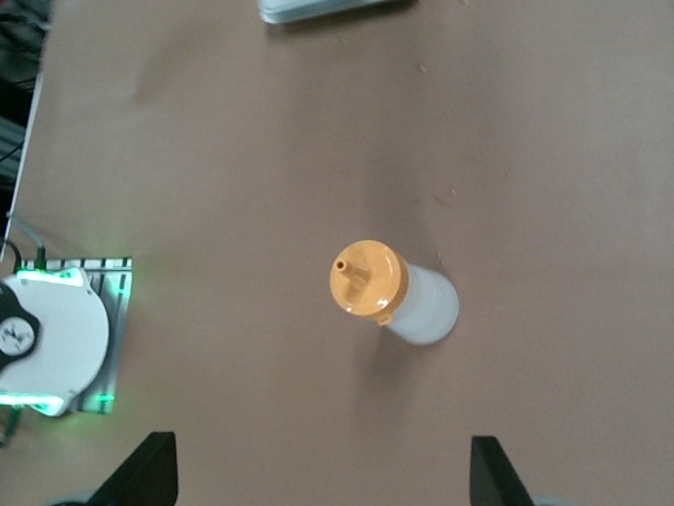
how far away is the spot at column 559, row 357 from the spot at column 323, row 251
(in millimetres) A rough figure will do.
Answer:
258 millimeters
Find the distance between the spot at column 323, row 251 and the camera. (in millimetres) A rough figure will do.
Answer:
546 millimeters
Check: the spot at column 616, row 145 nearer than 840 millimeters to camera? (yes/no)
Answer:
Yes
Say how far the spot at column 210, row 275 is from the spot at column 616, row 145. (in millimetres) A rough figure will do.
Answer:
451 millimeters
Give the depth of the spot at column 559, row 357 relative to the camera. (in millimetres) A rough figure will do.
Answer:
423 millimeters
